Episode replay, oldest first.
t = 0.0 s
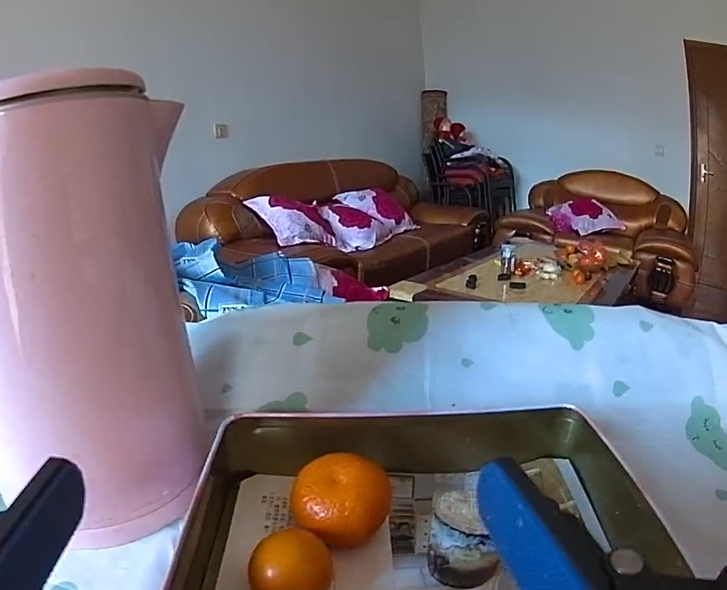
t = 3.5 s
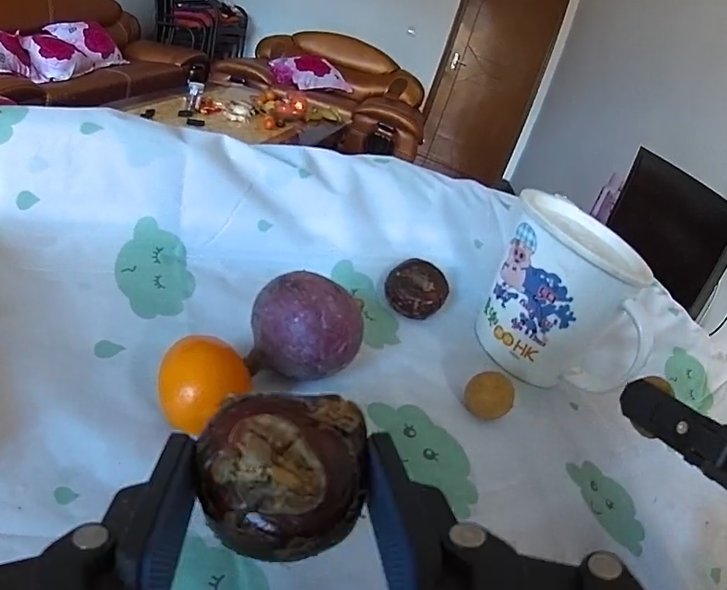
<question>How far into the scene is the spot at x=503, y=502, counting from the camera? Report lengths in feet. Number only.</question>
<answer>0.7</answer>
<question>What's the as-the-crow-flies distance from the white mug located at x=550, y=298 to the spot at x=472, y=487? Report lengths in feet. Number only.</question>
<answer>0.4</answer>
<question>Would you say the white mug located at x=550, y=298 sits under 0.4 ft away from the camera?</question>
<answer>No</answer>
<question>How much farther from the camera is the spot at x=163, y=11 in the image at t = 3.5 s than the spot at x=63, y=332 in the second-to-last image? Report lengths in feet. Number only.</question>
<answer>9.9</answer>
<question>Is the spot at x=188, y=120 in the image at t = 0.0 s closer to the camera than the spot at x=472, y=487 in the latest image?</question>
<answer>No</answer>
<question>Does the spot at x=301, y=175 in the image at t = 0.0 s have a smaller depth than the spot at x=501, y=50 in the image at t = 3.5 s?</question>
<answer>Yes</answer>
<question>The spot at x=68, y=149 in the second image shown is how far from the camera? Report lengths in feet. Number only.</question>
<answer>0.8</answer>
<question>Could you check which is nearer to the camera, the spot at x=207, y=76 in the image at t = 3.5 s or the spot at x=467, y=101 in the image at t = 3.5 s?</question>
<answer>spot at x=207, y=76 in the image at t = 3.5 s</answer>
